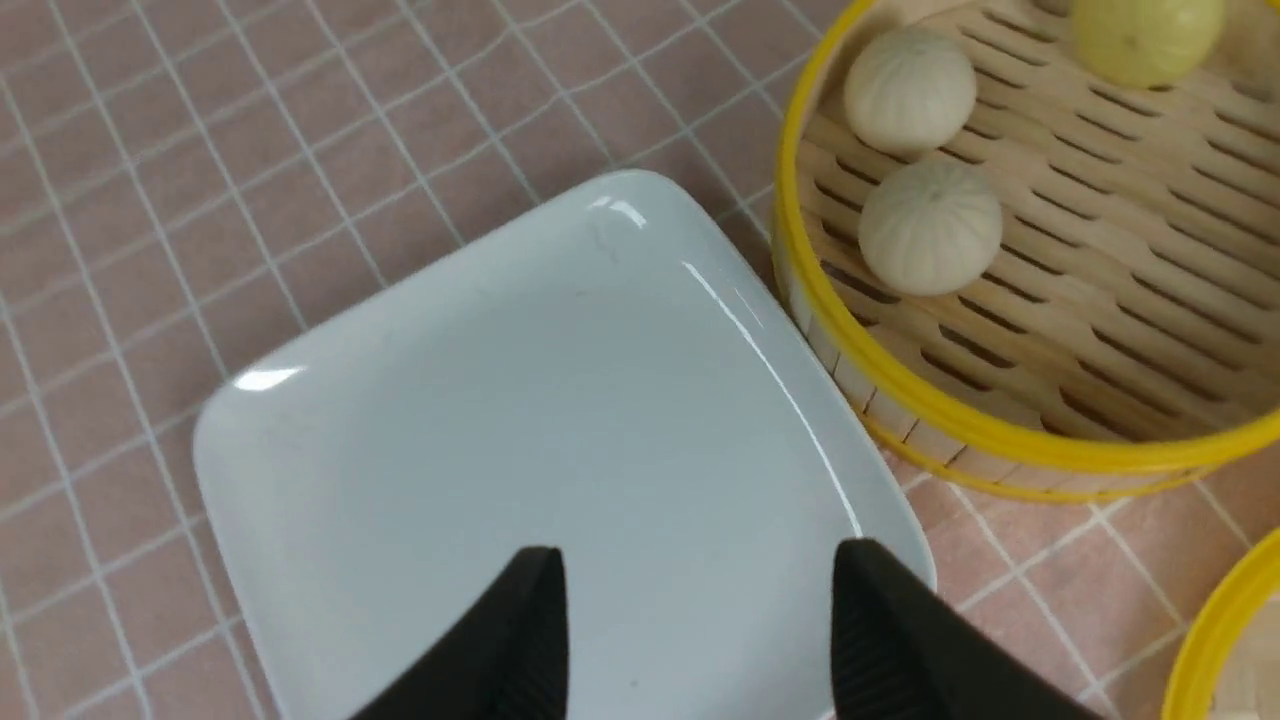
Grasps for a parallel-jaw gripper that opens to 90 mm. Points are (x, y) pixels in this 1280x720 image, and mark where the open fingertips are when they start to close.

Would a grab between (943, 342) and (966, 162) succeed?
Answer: Yes

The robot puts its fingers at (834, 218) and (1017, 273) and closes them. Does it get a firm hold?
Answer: Yes

